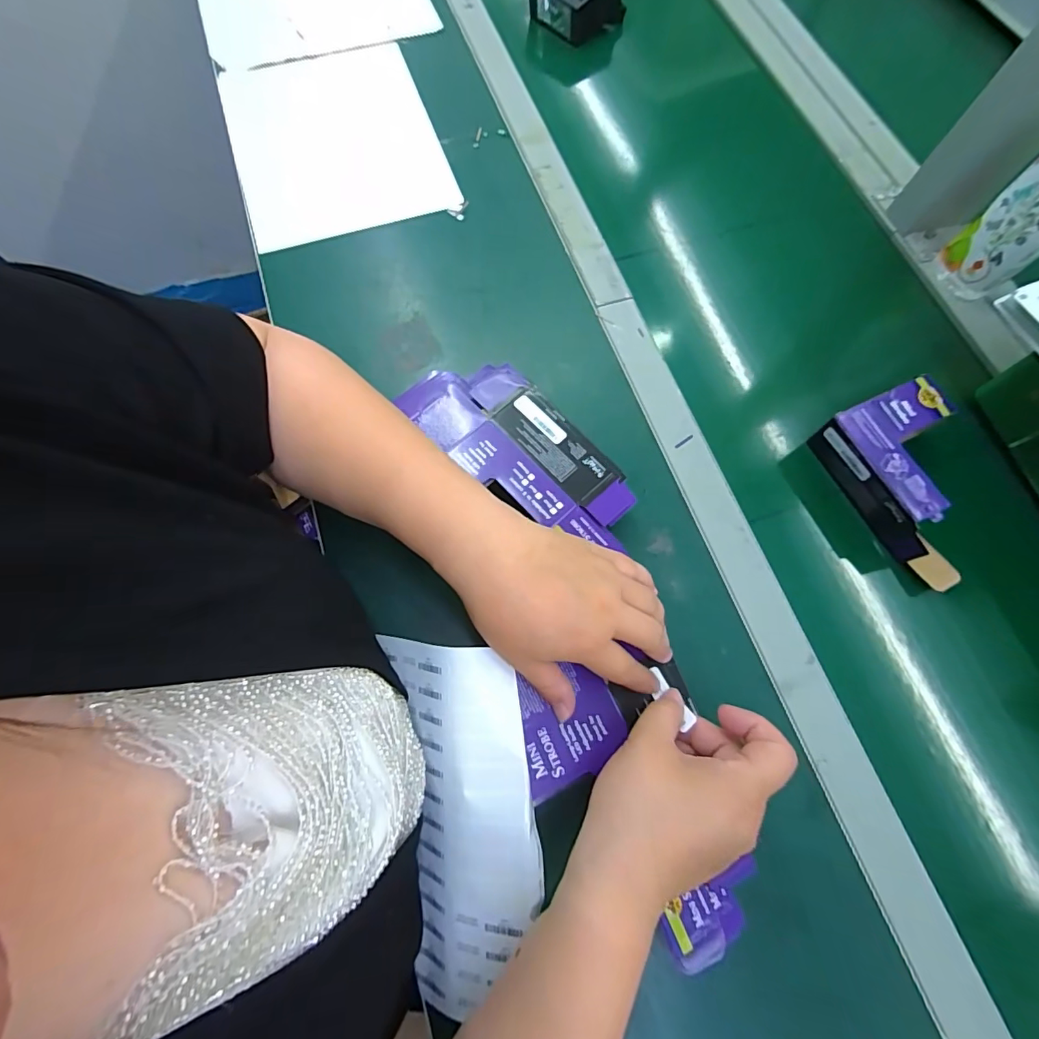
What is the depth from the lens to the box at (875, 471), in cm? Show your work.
Edges: (837, 414), (960, 582)
Actual size across the line of sight: about 17.1 cm
Size in pixels = sqrt((960 - 837)^2 + (582 - 414)^2) = 208 px
Focal length: about 490 px
Distance = focal length * actual size / size in pixels = 490 * 17.1 / 208 = 40.3 cm
